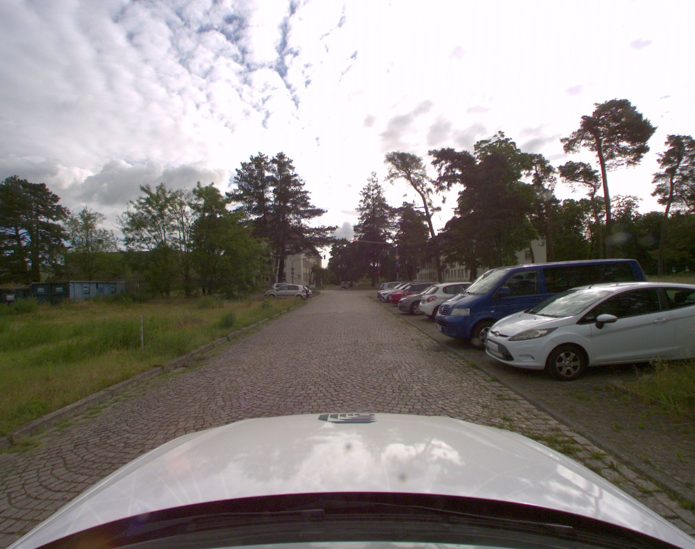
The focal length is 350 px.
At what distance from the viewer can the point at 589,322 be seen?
18.4ft

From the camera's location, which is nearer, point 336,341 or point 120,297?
point 336,341

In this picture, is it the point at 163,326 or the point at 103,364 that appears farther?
the point at 163,326

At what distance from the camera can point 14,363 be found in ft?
20.6

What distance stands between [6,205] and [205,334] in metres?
60.0

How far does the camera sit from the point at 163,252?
87.7 feet

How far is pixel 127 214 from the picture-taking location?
2812 centimetres

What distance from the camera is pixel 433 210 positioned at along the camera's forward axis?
48021mm

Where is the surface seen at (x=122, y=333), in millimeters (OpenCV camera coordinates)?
(-5285, 1355, 8007)

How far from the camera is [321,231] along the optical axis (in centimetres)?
5262

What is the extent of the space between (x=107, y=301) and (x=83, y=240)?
119 ft

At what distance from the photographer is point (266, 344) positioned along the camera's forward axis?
897 cm

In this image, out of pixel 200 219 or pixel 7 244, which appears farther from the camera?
pixel 7 244

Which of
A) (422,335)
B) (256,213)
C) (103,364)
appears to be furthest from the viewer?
(256,213)

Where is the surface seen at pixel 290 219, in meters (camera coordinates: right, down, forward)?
(-9.01, -8.41, 54.05)

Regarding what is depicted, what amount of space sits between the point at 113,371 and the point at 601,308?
8.36 m

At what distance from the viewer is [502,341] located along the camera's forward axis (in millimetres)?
5987

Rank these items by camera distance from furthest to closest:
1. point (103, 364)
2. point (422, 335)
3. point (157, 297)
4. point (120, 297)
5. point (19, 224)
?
point (19, 224), point (157, 297), point (120, 297), point (422, 335), point (103, 364)

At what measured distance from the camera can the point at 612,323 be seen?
18.3 feet

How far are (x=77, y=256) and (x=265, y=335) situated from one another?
55.6 m

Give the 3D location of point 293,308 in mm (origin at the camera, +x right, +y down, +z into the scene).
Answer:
(-3566, 2217, 22594)

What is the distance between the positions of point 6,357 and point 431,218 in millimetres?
46426

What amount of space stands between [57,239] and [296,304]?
5586cm
